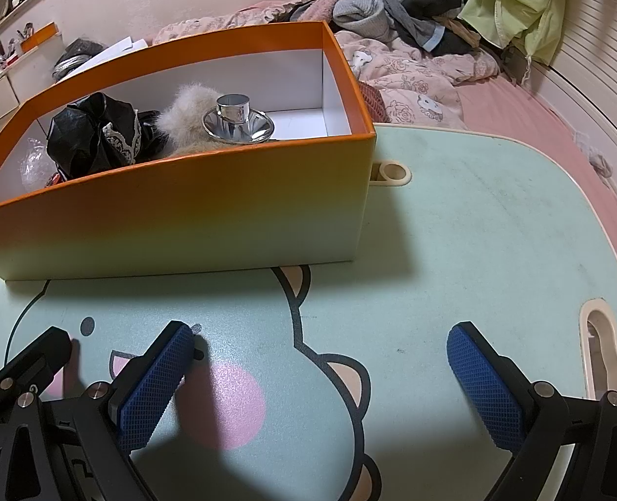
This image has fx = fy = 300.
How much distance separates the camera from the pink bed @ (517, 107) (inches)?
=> 21.5 inches
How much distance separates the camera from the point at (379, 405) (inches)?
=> 3.9 inches
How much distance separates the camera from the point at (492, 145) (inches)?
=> 7.1 inches
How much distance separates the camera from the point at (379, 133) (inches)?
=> 7.2 inches
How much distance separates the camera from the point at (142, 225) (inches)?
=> 3.9 inches
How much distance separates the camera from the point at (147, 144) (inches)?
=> 6.0 inches
